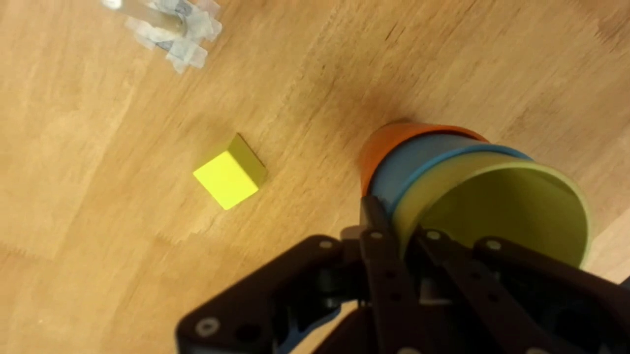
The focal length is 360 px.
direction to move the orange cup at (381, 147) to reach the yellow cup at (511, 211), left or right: right
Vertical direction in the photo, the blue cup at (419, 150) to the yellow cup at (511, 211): down.
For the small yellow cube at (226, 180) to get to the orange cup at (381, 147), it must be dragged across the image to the right.
